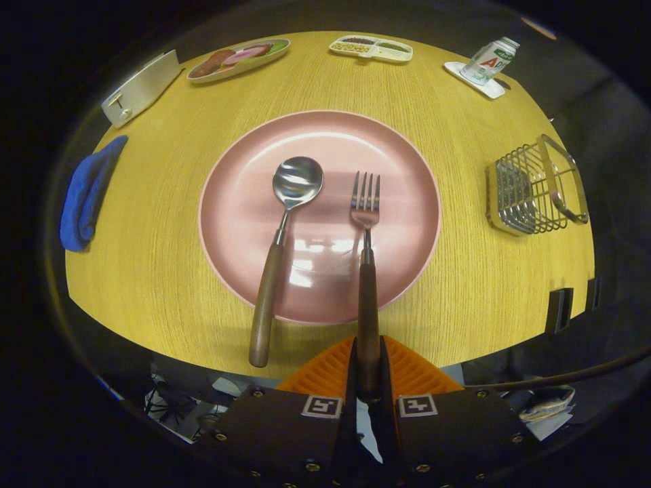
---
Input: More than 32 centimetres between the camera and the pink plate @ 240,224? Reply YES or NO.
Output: NO
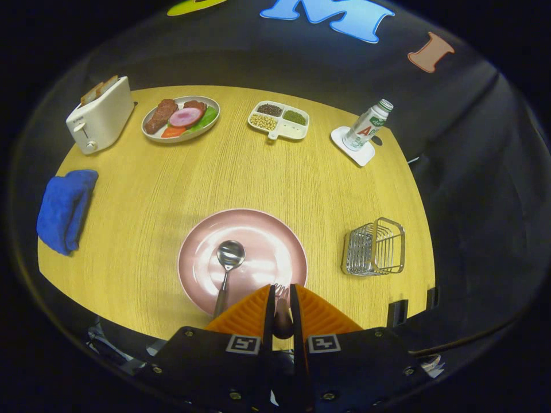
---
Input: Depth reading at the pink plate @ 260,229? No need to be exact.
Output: 29 centimetres
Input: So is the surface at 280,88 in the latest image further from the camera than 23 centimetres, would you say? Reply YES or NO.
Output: YES
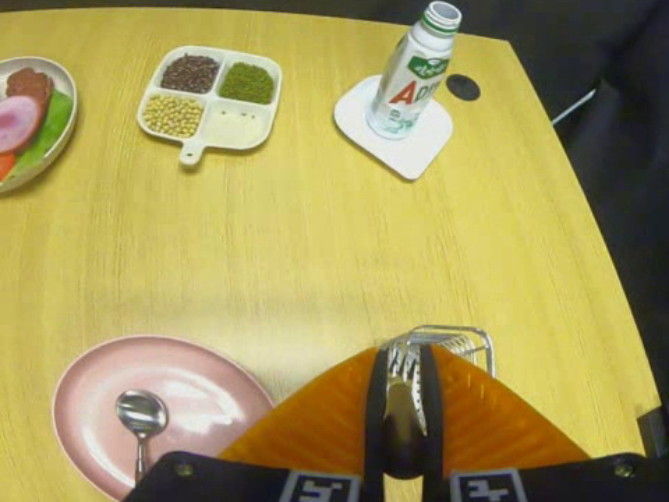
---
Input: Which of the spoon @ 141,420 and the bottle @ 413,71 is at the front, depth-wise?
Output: the spoon
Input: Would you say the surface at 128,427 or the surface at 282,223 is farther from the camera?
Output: the surface at 282,223
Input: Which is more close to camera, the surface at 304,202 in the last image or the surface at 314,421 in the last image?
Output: the surface at 314,421 in the last image
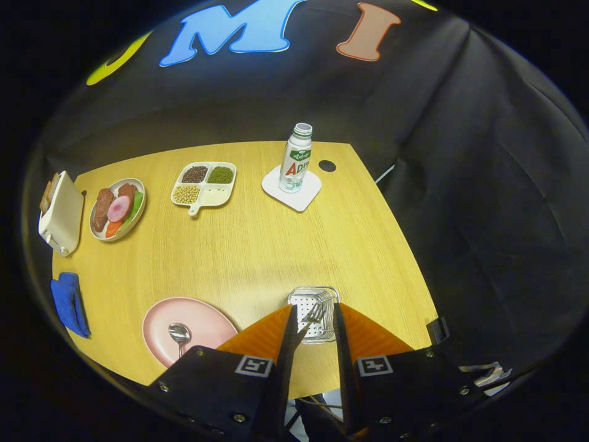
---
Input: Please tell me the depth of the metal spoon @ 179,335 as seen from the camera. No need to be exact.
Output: 24 centimetres
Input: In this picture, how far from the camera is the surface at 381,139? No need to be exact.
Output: 65 centimetres
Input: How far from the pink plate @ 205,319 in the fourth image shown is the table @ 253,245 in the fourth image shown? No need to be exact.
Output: 19 centimetres
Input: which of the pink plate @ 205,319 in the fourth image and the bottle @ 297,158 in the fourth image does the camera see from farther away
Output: the bottle
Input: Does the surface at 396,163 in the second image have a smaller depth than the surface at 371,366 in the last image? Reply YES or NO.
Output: NO
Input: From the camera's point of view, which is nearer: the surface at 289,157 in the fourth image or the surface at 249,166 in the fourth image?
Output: the surface at 289,157 in the fourth image
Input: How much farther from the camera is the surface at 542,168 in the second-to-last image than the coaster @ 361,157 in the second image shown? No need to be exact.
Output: 9 centimetres
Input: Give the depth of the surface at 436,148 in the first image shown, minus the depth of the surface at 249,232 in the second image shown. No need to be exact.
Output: -9 centimetres
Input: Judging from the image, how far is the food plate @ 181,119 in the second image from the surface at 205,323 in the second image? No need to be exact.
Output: 45 centimetres
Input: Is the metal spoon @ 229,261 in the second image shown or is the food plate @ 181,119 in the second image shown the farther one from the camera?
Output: the food plate
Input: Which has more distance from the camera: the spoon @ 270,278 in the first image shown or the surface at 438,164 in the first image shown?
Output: the surface at 438,164 in the first image shown
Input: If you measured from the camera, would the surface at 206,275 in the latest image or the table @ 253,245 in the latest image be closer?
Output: the surface at 206,275 in the latest image
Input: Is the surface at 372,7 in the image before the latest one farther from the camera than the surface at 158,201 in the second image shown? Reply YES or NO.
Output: YES
